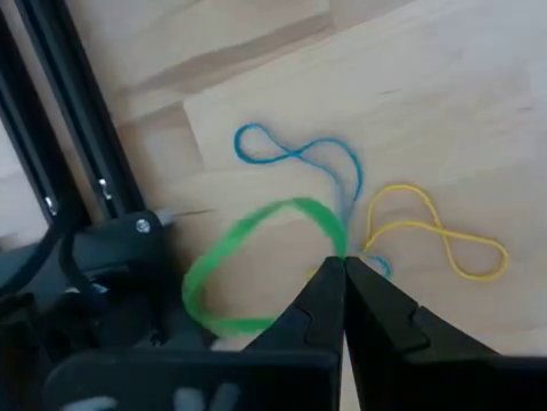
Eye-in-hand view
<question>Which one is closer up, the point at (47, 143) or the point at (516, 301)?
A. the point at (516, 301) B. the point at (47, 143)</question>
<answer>A</answer>
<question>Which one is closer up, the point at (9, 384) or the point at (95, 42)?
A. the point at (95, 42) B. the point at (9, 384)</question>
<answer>B</answer>
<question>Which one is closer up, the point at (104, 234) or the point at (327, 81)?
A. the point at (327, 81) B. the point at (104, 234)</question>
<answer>A</answer>
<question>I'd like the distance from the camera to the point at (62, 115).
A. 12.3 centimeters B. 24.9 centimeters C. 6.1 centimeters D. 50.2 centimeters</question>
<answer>B</answer>
